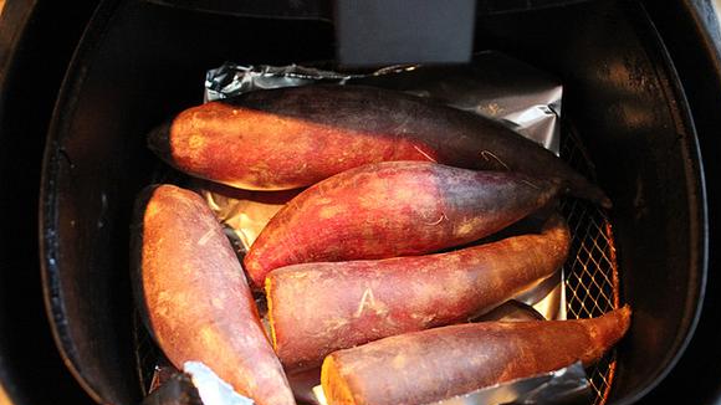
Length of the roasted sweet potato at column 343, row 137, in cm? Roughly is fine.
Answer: 19 centimeters
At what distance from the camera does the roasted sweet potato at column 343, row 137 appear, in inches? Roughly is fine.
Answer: 18 inches
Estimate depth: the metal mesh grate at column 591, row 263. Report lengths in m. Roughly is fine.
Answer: 0.48 meters
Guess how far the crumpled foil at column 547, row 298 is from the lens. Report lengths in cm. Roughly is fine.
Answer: 47 centimeters
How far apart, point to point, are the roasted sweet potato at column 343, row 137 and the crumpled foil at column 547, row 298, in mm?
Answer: 111 millimeters
